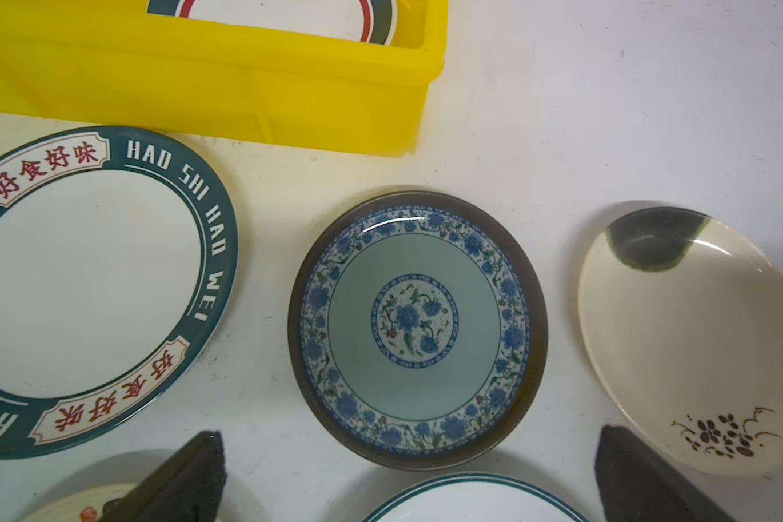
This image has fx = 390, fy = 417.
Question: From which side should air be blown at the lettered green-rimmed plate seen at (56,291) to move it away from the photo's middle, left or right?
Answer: right

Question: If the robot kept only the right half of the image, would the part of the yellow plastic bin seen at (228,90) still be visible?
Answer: no

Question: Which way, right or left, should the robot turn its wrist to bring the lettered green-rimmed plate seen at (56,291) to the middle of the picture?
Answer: left

